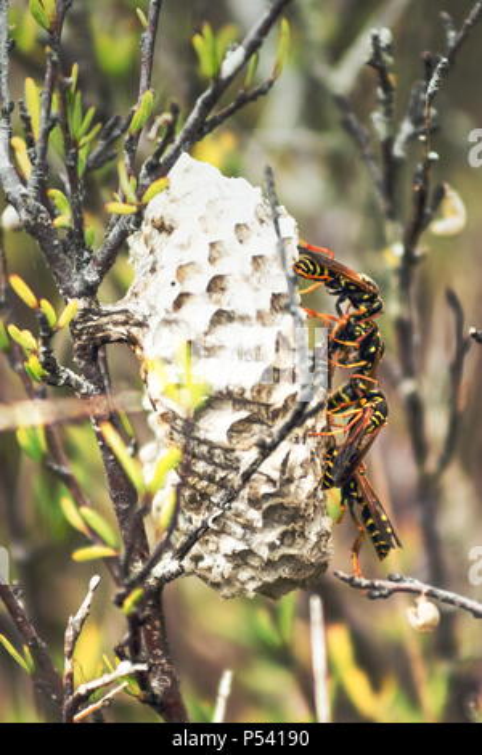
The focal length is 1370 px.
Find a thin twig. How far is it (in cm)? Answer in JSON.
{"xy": [73, 643], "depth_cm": 15.7}
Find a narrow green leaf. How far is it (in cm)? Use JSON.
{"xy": [32, 105], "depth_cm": 15.8}
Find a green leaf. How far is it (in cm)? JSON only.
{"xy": [124, 457], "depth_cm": 13.8}
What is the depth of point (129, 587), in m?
0.145
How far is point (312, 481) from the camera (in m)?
0.165
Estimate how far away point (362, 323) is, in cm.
17.3
